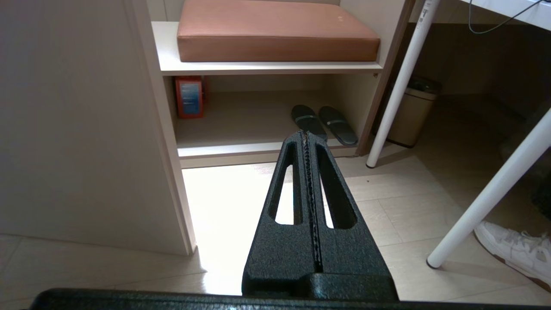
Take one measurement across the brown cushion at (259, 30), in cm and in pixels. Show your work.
Physical size ≈ 69.2 cm
Endpoints: (178, 30), (372, 30)
Apparent size = 372 - 178 = 194 px
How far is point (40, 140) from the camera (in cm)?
58.1
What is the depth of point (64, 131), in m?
0.563
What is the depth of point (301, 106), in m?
1.385
